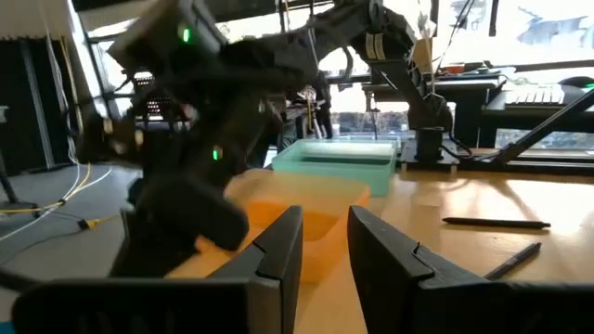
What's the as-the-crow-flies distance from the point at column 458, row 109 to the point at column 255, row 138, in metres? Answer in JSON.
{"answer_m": 0.978}
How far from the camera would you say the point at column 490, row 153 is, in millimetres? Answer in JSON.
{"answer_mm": 703}
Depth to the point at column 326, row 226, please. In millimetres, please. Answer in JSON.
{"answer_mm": 512}
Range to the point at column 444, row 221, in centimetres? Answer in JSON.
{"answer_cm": 49.2}
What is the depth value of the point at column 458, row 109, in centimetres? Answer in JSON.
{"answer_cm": 102.4}
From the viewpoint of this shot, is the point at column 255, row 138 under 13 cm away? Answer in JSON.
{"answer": false}
